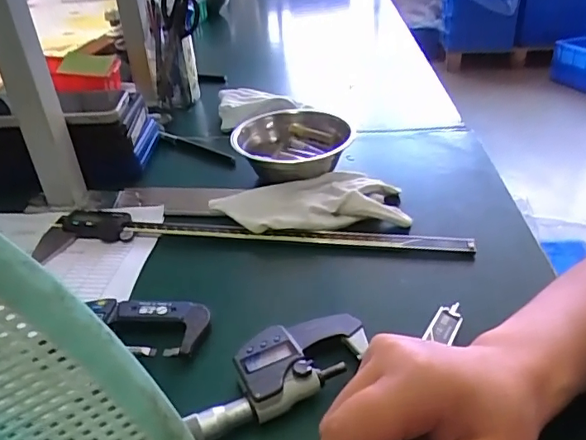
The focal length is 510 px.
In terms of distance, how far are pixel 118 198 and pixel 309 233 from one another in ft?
0.676

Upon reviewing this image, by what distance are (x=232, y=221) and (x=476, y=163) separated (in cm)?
27.0

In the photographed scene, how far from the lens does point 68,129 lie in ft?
1.584

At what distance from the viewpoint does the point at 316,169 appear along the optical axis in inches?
19.95

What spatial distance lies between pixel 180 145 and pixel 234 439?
0.391m

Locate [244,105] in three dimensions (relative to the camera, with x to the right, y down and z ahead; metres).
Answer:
(-0.061, -0.144, 0.637)

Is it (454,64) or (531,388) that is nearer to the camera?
(531,388)

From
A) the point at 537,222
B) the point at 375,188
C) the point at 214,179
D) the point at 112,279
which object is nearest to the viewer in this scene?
the point at 112,279

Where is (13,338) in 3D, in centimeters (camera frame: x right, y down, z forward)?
(-11.7, 5.0, 21.3)

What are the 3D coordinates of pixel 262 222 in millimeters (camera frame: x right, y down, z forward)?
(-27, 2, 447)

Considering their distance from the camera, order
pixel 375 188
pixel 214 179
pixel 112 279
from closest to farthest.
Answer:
1. pixel 112 279
2. pixel 375 188
3. pixel 214 179

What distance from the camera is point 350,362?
0.324m

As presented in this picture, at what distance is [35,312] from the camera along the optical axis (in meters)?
0.208

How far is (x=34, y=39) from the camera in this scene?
1.379 feet

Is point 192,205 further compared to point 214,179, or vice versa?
point 214,179

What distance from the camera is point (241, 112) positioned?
0.639 meters

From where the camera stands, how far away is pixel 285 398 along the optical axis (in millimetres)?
301

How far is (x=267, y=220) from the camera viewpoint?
44.7 cm

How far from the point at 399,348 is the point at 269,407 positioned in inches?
4.38

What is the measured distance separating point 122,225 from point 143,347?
0.519 ft

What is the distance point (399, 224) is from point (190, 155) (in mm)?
274

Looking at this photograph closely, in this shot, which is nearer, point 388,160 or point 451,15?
point 388,160

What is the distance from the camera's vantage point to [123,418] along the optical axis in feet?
0.802
